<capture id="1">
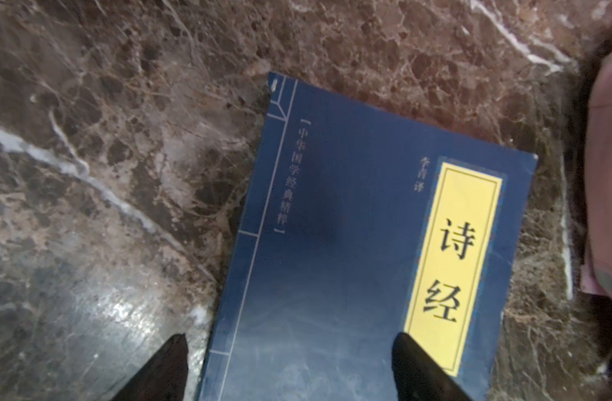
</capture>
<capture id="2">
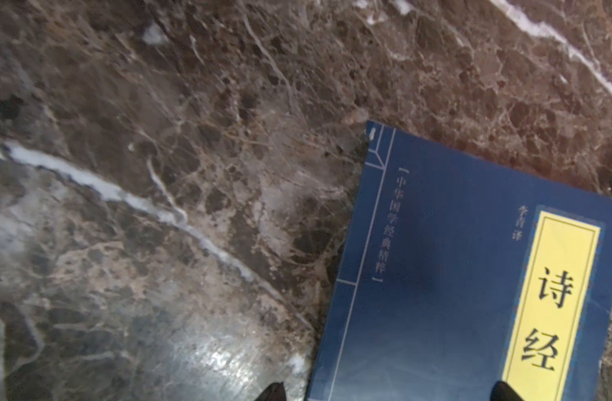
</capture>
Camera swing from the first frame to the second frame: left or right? left
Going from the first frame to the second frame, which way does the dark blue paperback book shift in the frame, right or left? right
